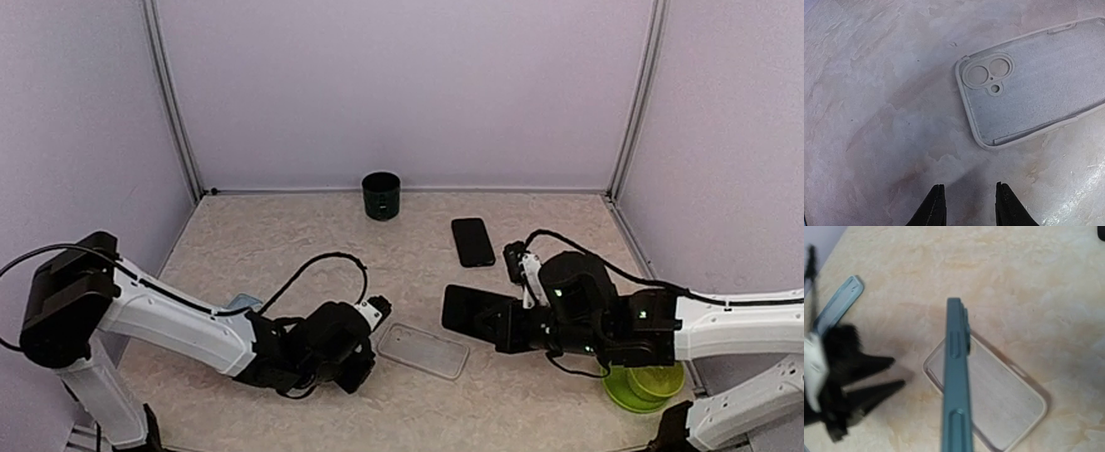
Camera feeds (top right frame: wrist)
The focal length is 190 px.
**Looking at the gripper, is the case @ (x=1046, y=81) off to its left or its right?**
The case @ (x=1046, y=81)? right.

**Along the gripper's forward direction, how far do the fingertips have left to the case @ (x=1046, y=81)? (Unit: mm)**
Something like 62 mm.

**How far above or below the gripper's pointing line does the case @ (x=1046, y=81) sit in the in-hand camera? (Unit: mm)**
The case @ (x=1046, y=81) is 41 mm up.

